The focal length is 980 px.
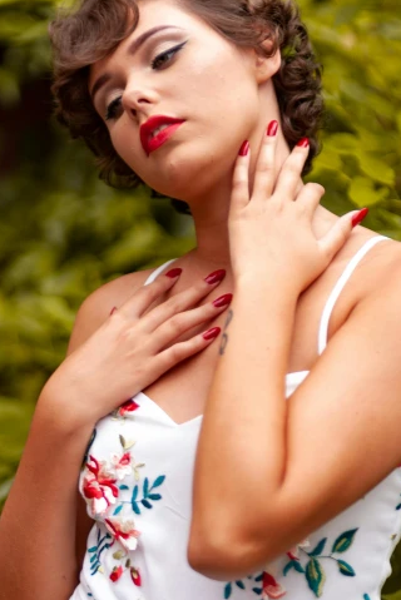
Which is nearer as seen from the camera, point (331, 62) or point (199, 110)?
point (199, 110)

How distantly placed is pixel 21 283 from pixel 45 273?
9.9 inches

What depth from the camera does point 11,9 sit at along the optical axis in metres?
2.81

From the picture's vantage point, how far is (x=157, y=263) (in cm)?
210

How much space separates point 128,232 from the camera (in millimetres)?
2531

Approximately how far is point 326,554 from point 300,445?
0.57 feet

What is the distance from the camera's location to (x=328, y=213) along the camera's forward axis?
4.28ft

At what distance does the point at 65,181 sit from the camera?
3156mm

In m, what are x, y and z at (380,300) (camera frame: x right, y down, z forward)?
(0.20, 0.00, 1.09)

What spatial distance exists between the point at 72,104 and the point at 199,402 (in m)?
0.50

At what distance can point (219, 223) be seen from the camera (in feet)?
4.35

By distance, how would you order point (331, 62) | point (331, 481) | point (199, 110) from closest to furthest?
1. point (331, 481)
2. point (199, 110)
3. point (331, 62)

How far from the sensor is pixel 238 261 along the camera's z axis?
1.16 metres

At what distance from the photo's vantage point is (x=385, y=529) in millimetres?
1150

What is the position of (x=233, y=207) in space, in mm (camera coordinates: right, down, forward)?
(42, -116, 1225)

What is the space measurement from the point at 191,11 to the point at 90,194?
171 centimetres

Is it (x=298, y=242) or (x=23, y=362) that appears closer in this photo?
(x=298, y=242)

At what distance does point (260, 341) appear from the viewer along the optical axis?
1081mm

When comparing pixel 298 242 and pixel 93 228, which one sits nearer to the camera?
pixel 298 242

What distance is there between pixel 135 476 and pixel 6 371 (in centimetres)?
193

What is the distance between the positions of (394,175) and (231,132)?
44 cm

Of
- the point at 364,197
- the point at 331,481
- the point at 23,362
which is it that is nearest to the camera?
the point at 331,481

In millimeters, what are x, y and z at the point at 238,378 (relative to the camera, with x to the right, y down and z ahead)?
(41, 84, 1061)
